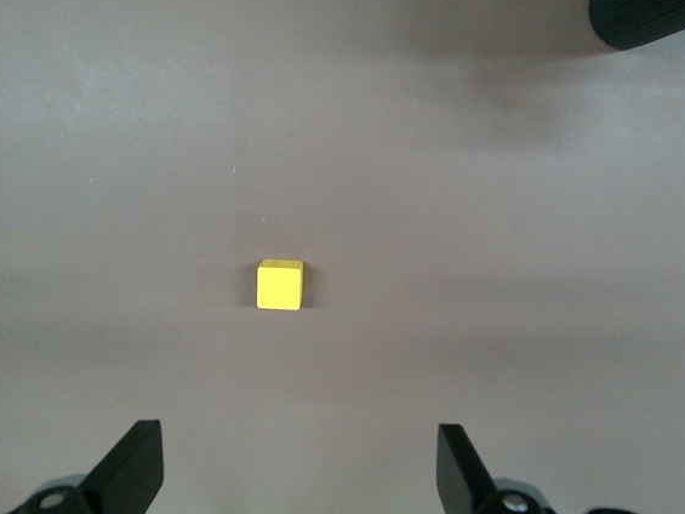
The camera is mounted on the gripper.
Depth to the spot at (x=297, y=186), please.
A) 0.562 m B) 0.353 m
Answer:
A) 0.562 m
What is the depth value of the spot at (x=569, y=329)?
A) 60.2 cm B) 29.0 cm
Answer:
A) 60.2 cm
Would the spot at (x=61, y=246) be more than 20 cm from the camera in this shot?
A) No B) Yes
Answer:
B) Yes
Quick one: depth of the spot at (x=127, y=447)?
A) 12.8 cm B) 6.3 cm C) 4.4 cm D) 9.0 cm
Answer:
A) 12.8 cm
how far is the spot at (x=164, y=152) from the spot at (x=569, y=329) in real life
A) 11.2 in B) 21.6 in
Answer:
B) 21.6 in
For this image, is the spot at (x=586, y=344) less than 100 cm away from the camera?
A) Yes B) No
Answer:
A) Yes
